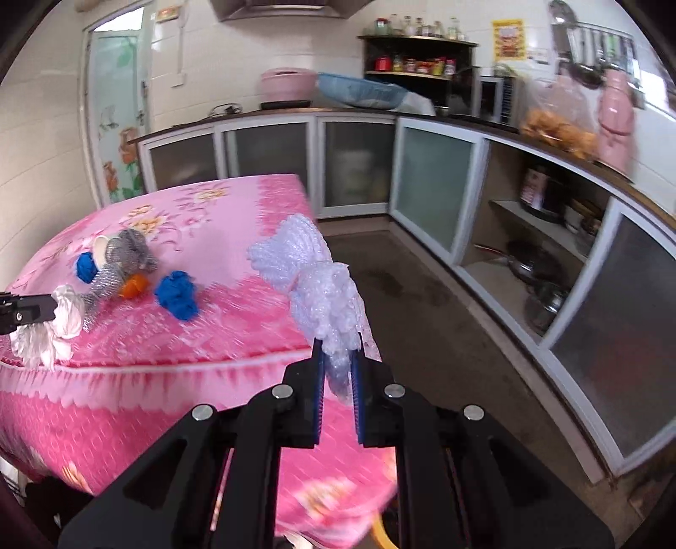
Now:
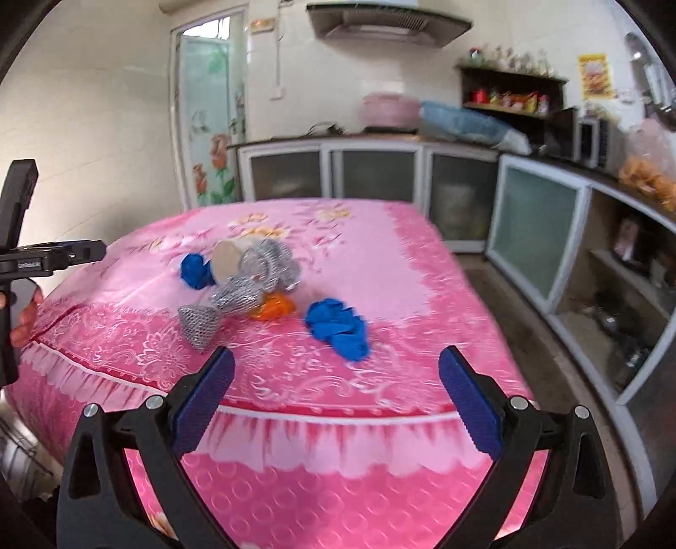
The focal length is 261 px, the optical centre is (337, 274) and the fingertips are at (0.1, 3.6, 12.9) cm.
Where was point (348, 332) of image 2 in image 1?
[177, 296]
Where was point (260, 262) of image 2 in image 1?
[120, 250]
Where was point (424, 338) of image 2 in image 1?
[249, 296]
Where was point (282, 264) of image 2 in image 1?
[137, 249]
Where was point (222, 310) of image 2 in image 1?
[98, 295]
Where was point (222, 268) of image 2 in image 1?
[99, 261]
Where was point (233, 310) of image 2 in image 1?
[106, 294]
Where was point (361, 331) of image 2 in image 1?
[189, 294]
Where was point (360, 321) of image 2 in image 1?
[190, 285]
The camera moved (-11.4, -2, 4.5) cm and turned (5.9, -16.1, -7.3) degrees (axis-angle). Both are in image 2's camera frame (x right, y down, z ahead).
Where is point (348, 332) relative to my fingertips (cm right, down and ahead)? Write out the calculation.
In image 1: (177, 296)
Lens distortion: too large to triangulate
Depth: about 24.0 cm
Right of the camera = (x - centre x) * depth / focal length = (348 - 337) * 24.0 / 261 = 1.0 cm
Down from the camera = (y - centre y) * depth / focal length = (332 - 274) * 24.0 / 261 = 5.3 cm
Offset = (right, down, depth) - fingertips = (1.0, 5.3, 24.0) - (0.1, 3.6, 12.9) = (0.9, 1.7, 11.1) cm
Is that point where the fingertips would close? no
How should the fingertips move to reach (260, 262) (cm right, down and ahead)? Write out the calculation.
In image 1: (120, 250)
Lens distortion: too large to triangulate
Depth: about 27.2 cm
Right of the camera: about -8.3 cm
Down from the camera: about -1.4 cm
Offset = (right, down, depth) - fingertips = (-8.3, -1.4, 27.2) - (0.1, 3.6, 12.9) = (-8.4, -5.0, 14.3) cm
Is that point where the fingertips would close? no
